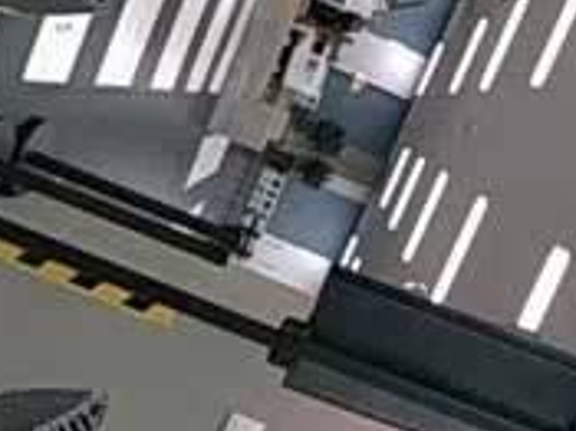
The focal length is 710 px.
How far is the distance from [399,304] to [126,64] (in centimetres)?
197.5

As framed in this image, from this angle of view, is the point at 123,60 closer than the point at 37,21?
No

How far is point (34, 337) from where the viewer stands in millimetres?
2366

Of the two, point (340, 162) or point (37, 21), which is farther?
point (340, 162)

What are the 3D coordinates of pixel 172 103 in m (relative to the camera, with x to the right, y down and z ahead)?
(-0.671, -0.670, 4.322)

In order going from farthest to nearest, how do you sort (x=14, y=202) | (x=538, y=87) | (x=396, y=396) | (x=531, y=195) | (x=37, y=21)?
(x=538, y=87) > (x=531, y=195) > (x=14, y=202) > (x=37, y=21) > (x=396, y=396)

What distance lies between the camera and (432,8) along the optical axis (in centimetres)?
916.8

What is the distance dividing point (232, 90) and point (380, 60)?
4.050m

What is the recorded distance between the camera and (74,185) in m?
2.539

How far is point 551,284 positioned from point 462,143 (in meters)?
3.325

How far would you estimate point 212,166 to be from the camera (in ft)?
21.714

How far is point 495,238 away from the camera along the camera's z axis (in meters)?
5.219

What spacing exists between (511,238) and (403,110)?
4678mm

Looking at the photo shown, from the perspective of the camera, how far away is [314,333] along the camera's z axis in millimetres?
1640

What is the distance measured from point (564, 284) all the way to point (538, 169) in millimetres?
1345

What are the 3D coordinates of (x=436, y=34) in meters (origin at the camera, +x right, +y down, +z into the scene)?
(1.967, -2.396, 9.210)

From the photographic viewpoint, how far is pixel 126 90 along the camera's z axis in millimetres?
3344

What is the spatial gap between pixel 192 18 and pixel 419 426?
9.440ft

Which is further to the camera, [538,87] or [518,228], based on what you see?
[538,87]

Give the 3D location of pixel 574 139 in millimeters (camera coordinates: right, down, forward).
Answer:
(1894, -501, 4528)

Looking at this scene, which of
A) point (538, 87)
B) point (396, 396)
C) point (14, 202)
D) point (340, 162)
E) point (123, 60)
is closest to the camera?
point (396, 396)

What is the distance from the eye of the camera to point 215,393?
2.347m

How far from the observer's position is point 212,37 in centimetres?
454.9
